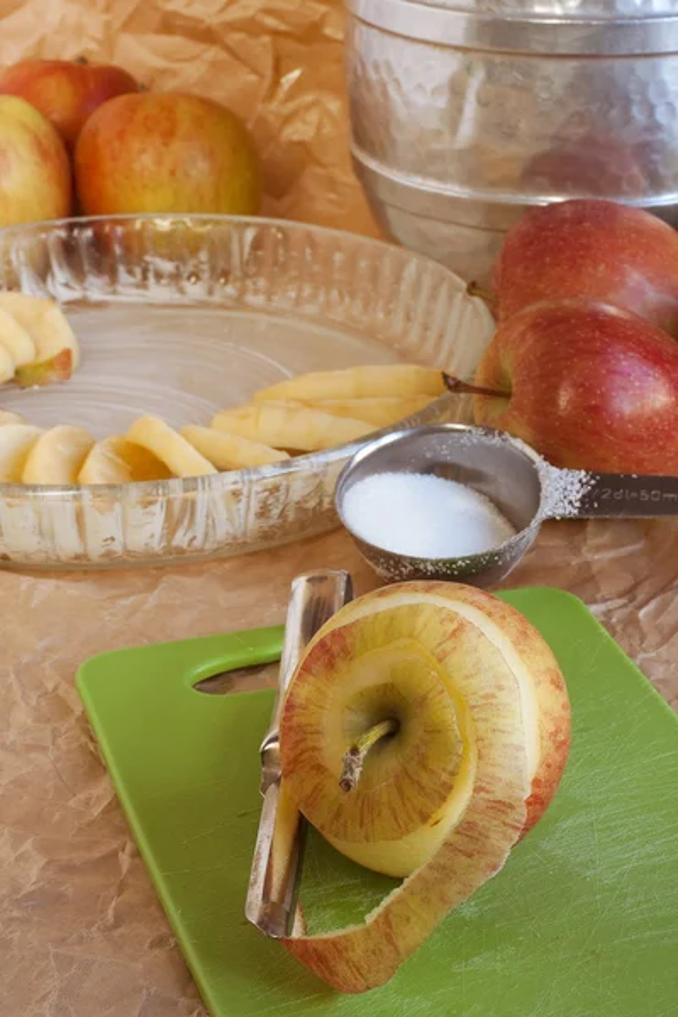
Measured from the camera, the white sugar is 58.9 centimetres away.
From where the picture was taken, the red apple seen at (x=166, y=158) is about 79.6 centimetres away.
Between point (x=111, y=382) and the apple stem seen at (x=361, y=753), the one that comes first in depth is the apple stem seen at (x=361, y=753).
From the lens, the red and yellow apple seen at (x=419, y=756) is about 45.7 centimetres away.
